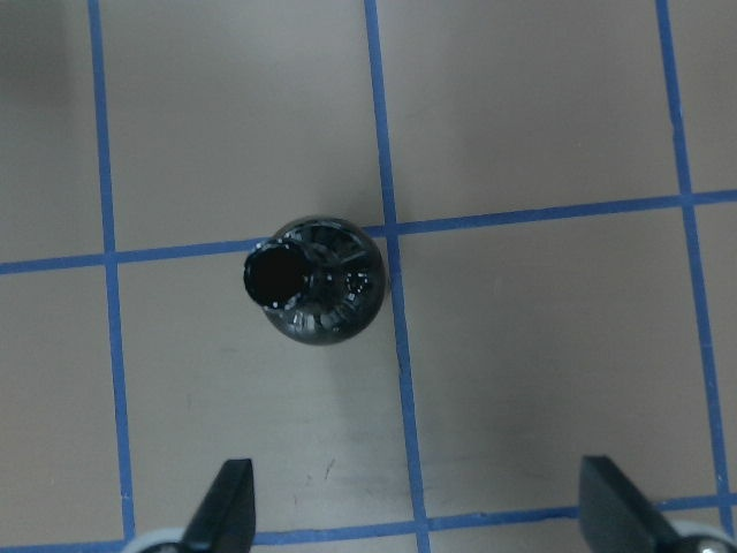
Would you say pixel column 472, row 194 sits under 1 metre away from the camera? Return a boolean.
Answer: True
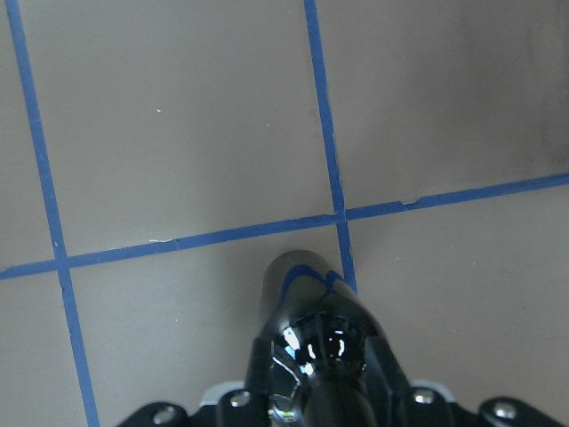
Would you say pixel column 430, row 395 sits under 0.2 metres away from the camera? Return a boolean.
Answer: True
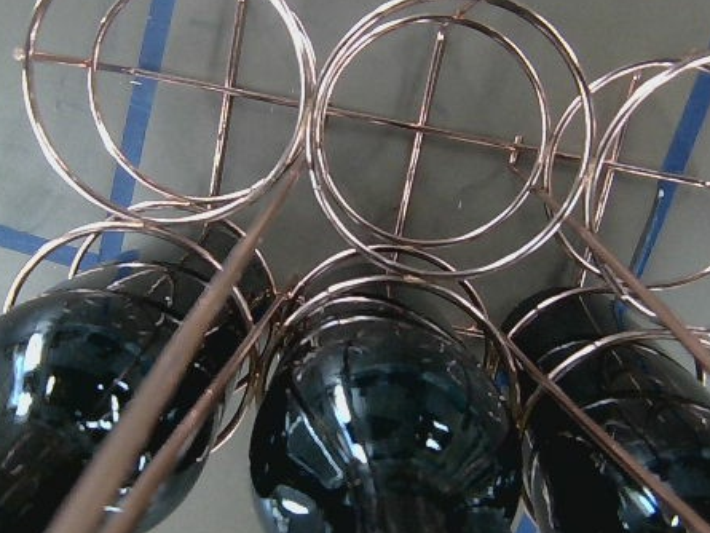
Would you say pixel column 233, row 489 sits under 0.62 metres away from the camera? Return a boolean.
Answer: True
